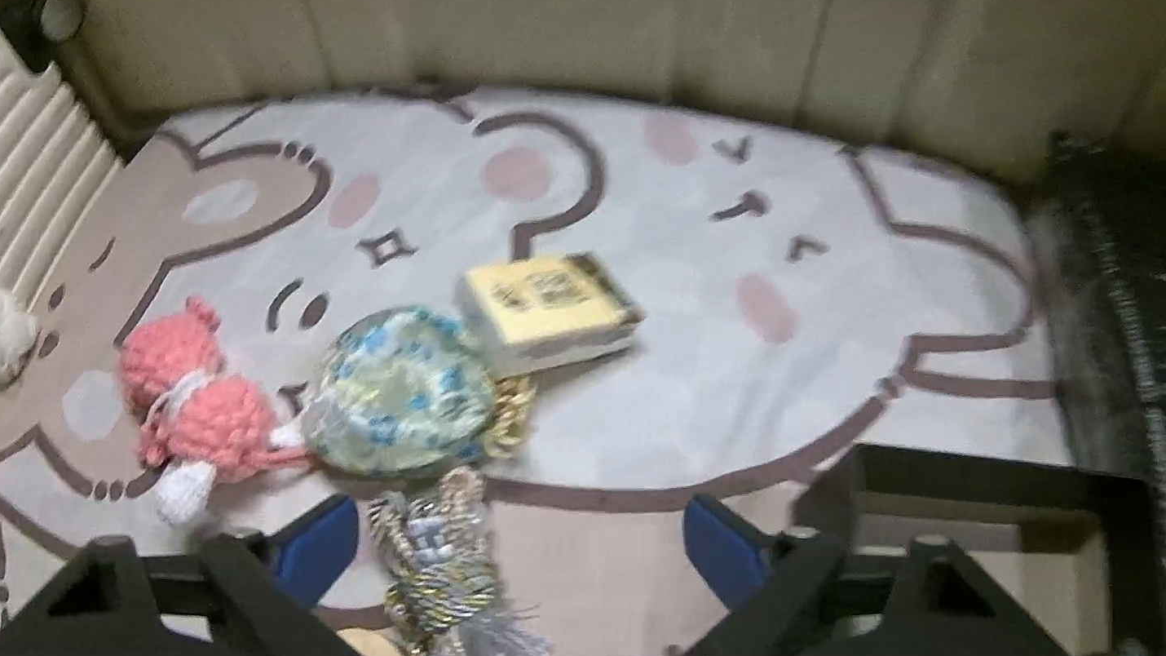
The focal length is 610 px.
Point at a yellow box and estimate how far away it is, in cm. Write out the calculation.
Location: (551, 309)
Edge pixels: (468, 328), (626, 294)
Apparent size = √((626 − 468)² + (328 − 294)²) = 162 px
True size ≈ 7.7 cm
Distance from the camera = focal length × true size / apparent size = 610 × 7.7 / 162 = 29.0 cm
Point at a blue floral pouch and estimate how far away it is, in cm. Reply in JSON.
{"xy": [404, 395], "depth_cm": 26.0}
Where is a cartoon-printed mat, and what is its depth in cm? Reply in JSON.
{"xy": [677, 309], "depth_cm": 30.9}
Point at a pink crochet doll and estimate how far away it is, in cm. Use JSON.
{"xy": [196, 399], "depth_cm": 24.4}
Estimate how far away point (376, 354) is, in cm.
27.1
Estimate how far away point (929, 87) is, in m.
0.307
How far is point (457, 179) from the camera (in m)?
0.367
